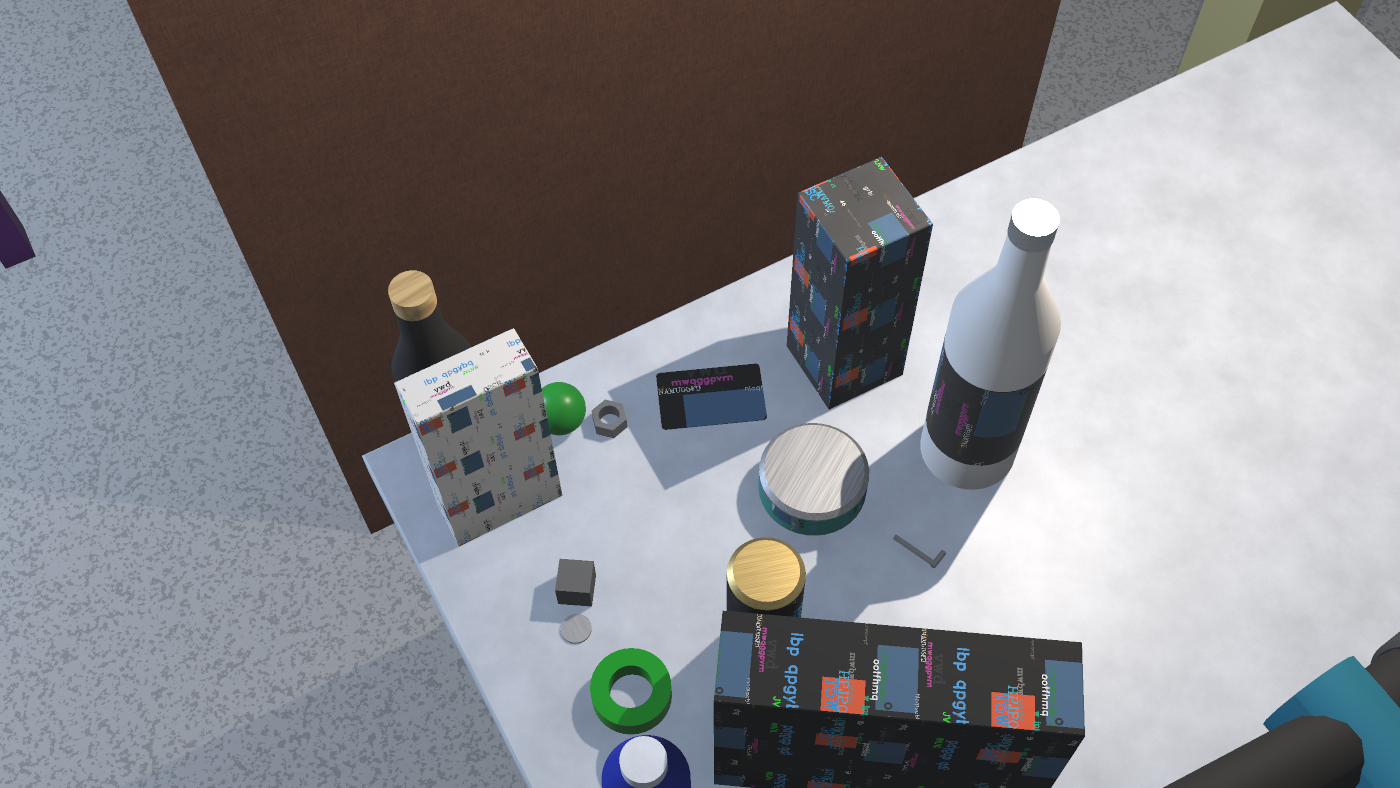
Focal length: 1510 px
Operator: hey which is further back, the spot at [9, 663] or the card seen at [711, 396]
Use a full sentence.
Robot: In this photo, of the spot at [9, 663] and the card seen at [711, 396], the more distant one is the spot at [9, 663].
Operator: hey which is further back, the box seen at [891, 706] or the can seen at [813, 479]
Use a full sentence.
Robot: In this photo, of the box seen at [891, 706] and the can seen at [813, 479], the more distant one is the can.
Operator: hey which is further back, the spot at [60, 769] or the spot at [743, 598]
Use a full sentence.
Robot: In this photo, of the spot at [60, 769] and the spot at [743, 598], the more distant one is the spot at [60, 769].
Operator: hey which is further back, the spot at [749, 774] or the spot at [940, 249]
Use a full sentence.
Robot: In this photo, of the spot at [749, 774] and the spot at [940, 249], the more distant one is the spot at [940, 249].
